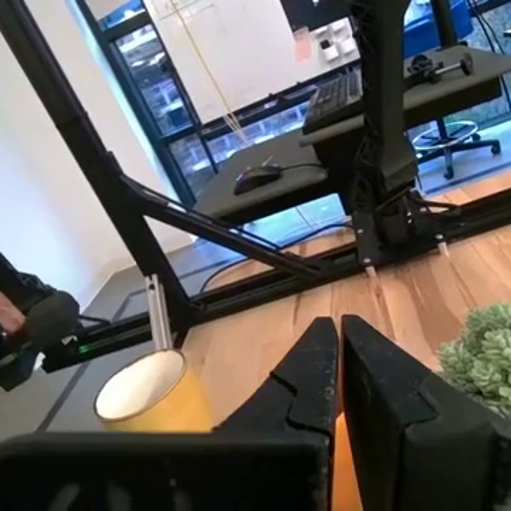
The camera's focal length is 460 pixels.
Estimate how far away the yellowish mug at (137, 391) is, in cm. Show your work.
Actual span ≈ 9.9 cm
Endpoints: (100, 391), (203, 391)
Span in pixels = 203 - 100 = 103 px
Distance from the camera = focal length · actual span / span in pixels = 460 · 9.9 / 103 = 44.2 cm
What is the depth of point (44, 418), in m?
2.304
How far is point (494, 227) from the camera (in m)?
0.652
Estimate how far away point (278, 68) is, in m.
3.065
